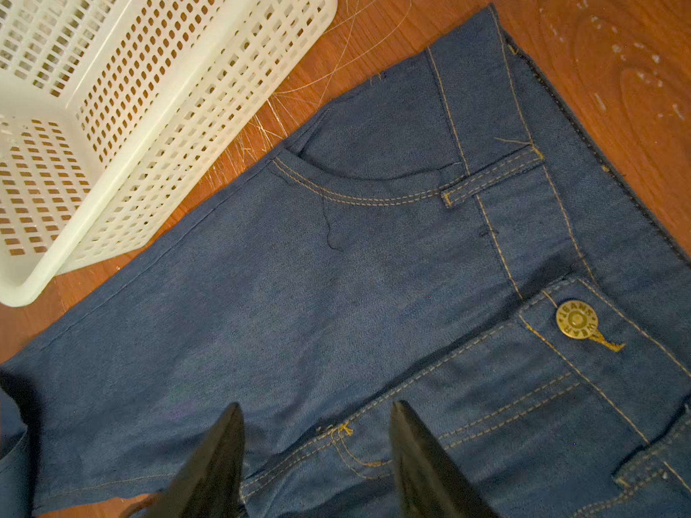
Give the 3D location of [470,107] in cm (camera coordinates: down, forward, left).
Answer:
(-9.4, 20.0, -8.1)

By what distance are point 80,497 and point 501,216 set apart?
0.507 meters

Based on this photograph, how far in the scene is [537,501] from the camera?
0.582ft

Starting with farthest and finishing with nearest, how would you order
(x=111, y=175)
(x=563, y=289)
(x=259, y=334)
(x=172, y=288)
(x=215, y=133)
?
1. (x=172, y=288)
2. (x=259, y=334)
3. (x=215, y=133)
4. (x=563, y=289)
5. (x=111, y=175)

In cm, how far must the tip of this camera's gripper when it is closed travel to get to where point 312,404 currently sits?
13.9

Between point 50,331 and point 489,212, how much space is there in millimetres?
478

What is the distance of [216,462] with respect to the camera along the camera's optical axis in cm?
6.6

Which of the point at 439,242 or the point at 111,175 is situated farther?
the point at 439,242

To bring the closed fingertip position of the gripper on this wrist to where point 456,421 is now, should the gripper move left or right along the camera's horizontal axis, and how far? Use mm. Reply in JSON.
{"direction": "right", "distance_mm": 79}

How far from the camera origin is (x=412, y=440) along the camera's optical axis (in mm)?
81

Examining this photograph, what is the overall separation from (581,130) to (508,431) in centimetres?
17.2

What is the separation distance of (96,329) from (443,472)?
38.3 cm

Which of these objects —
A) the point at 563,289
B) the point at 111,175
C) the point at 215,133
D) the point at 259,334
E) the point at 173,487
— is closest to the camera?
the point at 173,487

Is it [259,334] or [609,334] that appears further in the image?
[259,334]

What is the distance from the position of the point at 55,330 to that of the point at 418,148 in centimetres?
44.0

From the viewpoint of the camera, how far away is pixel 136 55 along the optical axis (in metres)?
0.273

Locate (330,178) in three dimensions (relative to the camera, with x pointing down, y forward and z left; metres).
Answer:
(-0.058, 0.223, 0.013)

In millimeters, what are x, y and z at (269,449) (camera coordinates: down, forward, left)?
(145, 235, 63)

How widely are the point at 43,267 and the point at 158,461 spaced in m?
0.211

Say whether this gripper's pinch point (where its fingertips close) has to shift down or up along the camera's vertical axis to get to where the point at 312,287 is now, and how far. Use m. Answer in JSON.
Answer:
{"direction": "up", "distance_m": 0.027}

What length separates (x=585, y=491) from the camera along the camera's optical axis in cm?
17.4

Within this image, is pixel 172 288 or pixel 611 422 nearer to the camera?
pixel 611 422

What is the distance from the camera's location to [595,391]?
17.0cm

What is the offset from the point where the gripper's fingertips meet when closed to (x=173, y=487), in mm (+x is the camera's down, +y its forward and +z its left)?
(-2, -35, 27)

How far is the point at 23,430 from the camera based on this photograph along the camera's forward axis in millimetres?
318

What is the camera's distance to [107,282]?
293 mm

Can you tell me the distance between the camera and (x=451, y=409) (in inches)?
7.71
